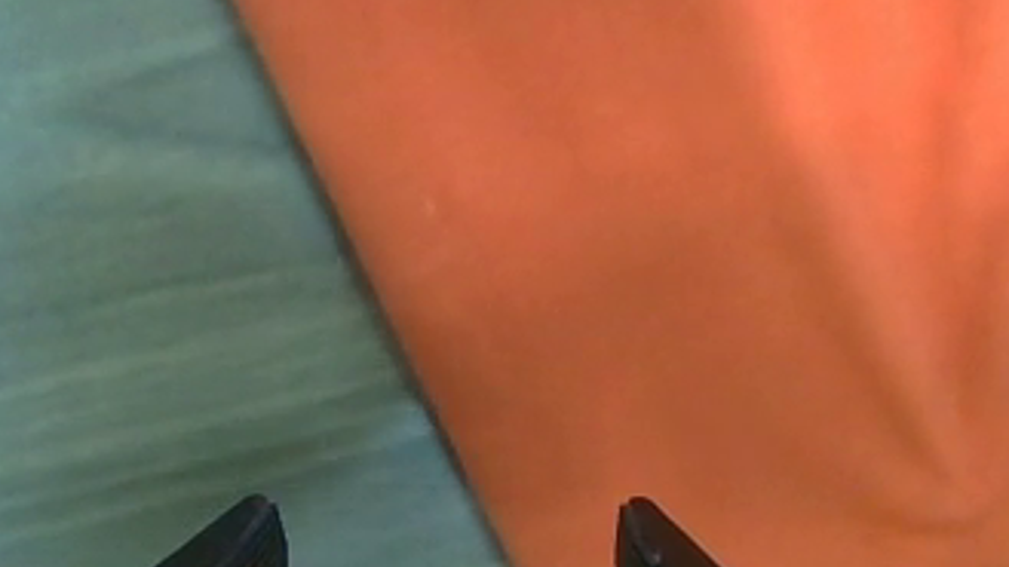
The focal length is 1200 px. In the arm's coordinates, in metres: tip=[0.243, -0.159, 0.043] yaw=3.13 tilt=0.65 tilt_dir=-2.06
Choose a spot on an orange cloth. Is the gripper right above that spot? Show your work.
Orange cloth: at (869, 72)
Where the gripper would land: (379, 420)
Error right in the picture ≈ 0.078 m
Error up in the picture ≈ 0.049 m
Picture right, in the arm's axes = (cos(yaw), sin(yaw)) = (cos(3.13), sin(3.13)) = (-1.000, 0.012)
Picture up, in the arm's axes = (-sin(yaw), cos(yaw)) = (-0.012, -1.000)
Move = error right · picture right + error up · picture up = 0.078 · (-1.000, 0.012) + 0.049 · (-0.012, -1.000) = (-0.079, -0.048) m
Target = tip + move = (0.243, -0.159) + (-0.079, -0.048) = (0.164, -0.207) m
Distance to move = √((-0.079)² + (-0.048)²) = 0.092 m
Lined up (within 0.02 m)? 0.092 ≥ 0.02, so no
